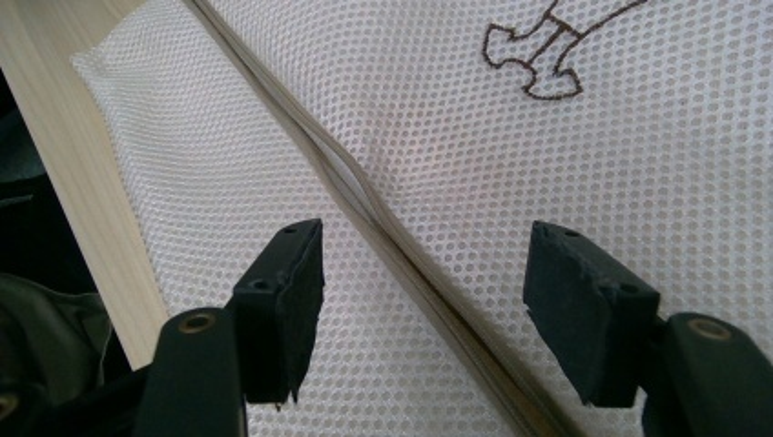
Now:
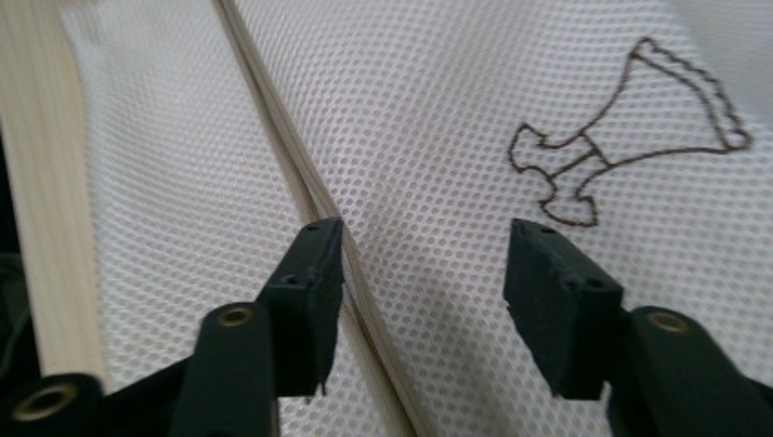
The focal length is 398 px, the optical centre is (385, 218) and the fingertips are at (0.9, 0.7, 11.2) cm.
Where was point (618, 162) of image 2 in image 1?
[588, 30]
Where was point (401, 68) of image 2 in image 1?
[365, 6]
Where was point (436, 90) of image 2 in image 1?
[401, 16]
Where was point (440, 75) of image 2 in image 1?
[401, 3]
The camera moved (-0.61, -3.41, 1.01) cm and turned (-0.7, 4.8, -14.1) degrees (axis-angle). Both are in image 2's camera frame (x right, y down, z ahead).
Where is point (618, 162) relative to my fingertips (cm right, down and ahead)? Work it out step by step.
Match in image 1: (588, 30)
Lens distortion: small
Without the rotation = (588, 30) rotated by (0.7, -4.8, 14.1) degrees = (587, 81)
Shift in y = 81 - 162 = -81 px
Pixels from centre = 81 - 218 = -137 px
Depth = (focal length · move down - pixels from centre · move ahead) / shift = (398 · (-3.41) - (-137) · 1.01) / (-81) = (-1357.18 - (-138.37)) / (-81) = -1218.81 / (-81) = 15.0 cm
Right of the camera = (x - centre x) · depth / focal length = (618 - 385) · 15.0 / 398 = 8.8 cm
Down from the camera = (y - centre y) · depth / focal length = (162 - 218) · 15.0 / 398 = -2.1 cm
From the fingertips = (right, down, depth) - fingertips = (8.8, -2.1, 15.0) - (0.9, 0.7, 11.2) = (7.9, -2.8, 3.8) cm
Between the fingers? no
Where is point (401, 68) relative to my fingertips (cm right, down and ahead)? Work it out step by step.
Match in image 1: (365, 6)
Lens distortion: small
Without the rotation = (365, 6) rotated by (0.7, -4.8, 14.1) degrees = (385, -3)
Shift in y = -3 - 68 = -71 px
Pixels from centre = -3 - 218 = -221 px
Depth = (focal length · move down - pixels from centre · move ahead) / shift = (398 · (-3.41) - (-221) · 1.01) / (-71) = (-1357.18 - (-223.21)) / (-71) = -1133.97 / (-71) = 16.0 cm
Right of the camera = (x - centre x) · depth / focal length = (401 - 385) · 16.0 / 398 = 0.6 cm
Down from the camera = (y - centre y) · depth / focal length = (68 - 218) · 16.0 / 398 = -6.0 cm
From the fingertips = (right, down, depth) - fingertips = (0.6, -6.0, 16.0) - (0.9, 0.7, 11.2) = (-0.3, -6.7, 4.8) cm
Between the fingers? no
